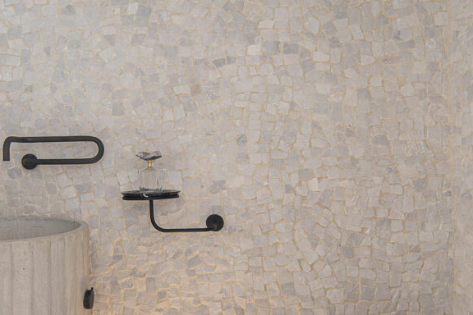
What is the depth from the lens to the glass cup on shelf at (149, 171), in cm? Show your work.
Opposite edges: (146, 151), (150, 193)
Real size across the line of sight ≈ 13.8 cm
Size in pixels = √((150 - 146)² + (193 - 151)²) = 42 px
Focal length ≈ 500 px
Distance from the camera = focal length × real size / size in pixels = 500 × 13.8 / 42 = 164.3 cm
